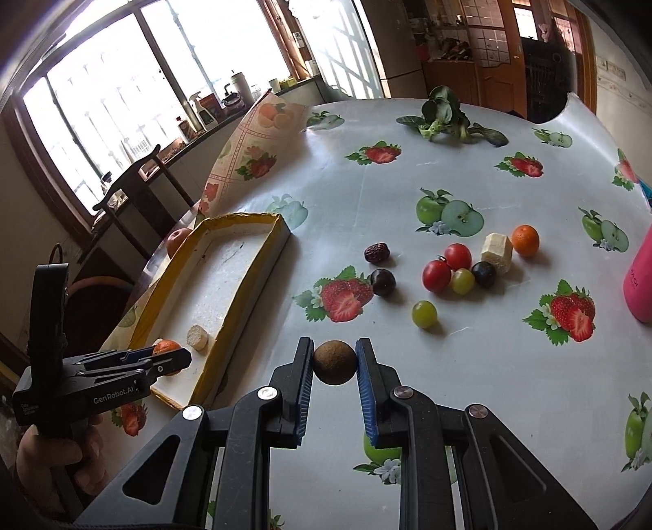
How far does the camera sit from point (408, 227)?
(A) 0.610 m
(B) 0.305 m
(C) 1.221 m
(B)
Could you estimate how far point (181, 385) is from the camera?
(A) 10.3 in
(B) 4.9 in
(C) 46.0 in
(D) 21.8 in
(A)
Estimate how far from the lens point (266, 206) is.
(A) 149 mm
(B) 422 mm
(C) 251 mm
(B)
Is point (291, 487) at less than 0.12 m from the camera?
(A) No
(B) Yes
(A)
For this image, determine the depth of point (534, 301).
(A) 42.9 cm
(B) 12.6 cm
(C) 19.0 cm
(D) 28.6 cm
(C)
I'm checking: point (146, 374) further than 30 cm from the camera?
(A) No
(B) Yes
(A)
